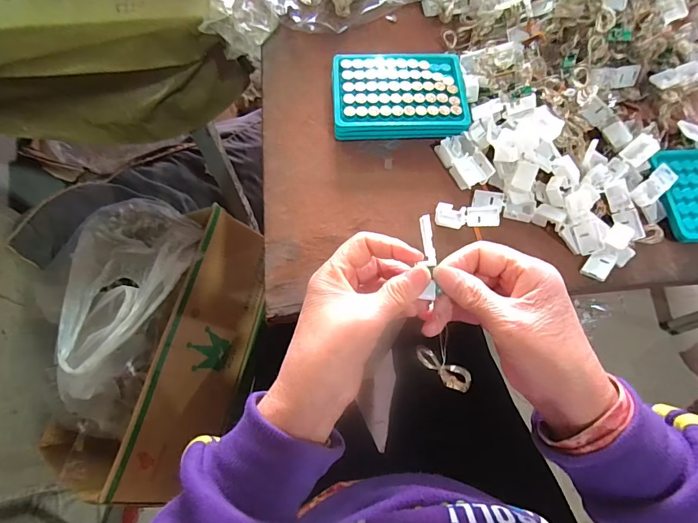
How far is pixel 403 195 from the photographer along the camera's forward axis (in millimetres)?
377

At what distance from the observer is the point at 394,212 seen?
37.0 cm

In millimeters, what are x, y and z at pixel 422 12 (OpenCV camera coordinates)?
(90, -305, 484)

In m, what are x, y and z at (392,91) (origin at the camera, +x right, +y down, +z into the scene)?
(0.044, -0.171, 0.397)

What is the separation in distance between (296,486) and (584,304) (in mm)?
958

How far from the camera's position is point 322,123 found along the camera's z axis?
414 mm

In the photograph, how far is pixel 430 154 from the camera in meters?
0.398

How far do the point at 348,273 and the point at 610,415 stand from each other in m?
0.170

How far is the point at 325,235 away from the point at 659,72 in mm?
390

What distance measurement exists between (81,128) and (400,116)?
0.467m

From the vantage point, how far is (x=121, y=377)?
585 millimetres

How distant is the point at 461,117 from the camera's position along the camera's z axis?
0.388m

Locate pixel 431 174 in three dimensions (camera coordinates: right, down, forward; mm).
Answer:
(81, -85, 387)

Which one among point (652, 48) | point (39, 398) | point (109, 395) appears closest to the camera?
point (652, 48)

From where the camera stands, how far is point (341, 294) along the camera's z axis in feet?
0.829

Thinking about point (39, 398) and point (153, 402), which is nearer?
point (153, 402)

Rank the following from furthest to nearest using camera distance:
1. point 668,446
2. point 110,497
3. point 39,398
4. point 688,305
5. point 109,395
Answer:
1. point 688,305
2. point 39,398
3. point 109,395
4. point 110,497
5. point 668,446

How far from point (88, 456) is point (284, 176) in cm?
52.5

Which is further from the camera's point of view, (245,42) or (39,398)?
(39,398)

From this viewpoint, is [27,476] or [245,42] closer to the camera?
[245,42]

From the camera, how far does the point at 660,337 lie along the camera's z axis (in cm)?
106.7

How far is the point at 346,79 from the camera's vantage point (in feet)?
1.323

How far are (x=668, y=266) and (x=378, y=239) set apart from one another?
284mm
